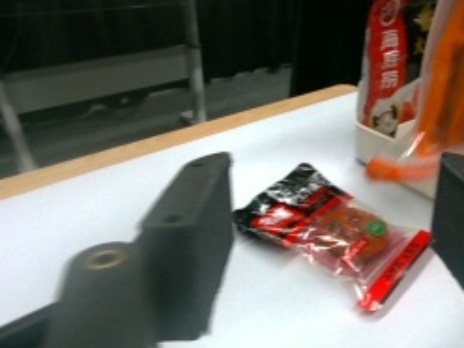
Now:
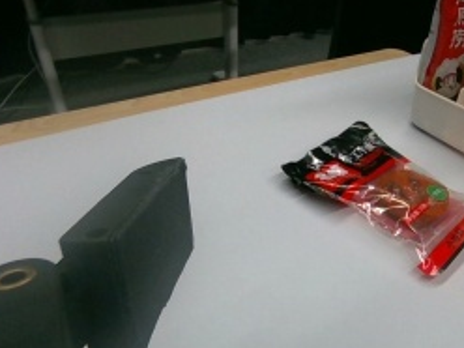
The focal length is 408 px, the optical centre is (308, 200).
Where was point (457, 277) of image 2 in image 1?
[397, 309]
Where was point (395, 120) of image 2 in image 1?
[342, 157]
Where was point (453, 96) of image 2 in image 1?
[391, 132]
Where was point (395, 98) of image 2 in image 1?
[342, 134]
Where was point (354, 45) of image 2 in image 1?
[315, 79]
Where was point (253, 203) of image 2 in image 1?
hidden
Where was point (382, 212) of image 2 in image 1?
[325, 251]
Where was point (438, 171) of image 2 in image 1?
[382, 204]
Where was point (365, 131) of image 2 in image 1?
[310, 172]
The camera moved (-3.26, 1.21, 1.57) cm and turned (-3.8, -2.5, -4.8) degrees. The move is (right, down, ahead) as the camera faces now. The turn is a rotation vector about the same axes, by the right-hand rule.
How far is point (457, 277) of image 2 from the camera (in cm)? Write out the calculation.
Match in image 1: (397, 309)
Lens distortion: small
With the camera's turn undone = (397, 309) rotated by (3.8, 2.5, 4.8) degrees = (406, 289)
Disparity in x = 406 − 457 = -51 px
Pixels from centre = 406 − 308 = 98 px
Depth = (focal length × move right − pixels from centre × move ahead) / disparity = (408 × (-3.26) − 98 × 1.57) / (-51) = (-1330.08 − 153.86) / (-51) = -1483.94 / (-51) = 29.1 cm
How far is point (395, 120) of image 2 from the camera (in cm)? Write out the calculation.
Match in image 1: (342, 157)
Lens distortion: small
With the camera's turn undone = (342, 157) rotated by (3.8, 2.5, 4.8) degrees = (365, 133)
Disparity in x = 365 − 395 = -30 px
Pixels from centre = 365 − 308 = 57 px
Depth = (focal length × move right − pixels from centre × move ahead) / disparity = (408 × (-3.26) − 57 × 1.57) / (-30) = (-1330.08 − 89.49) / (-30) = -1419.57 / (-30) = 47.3 cm
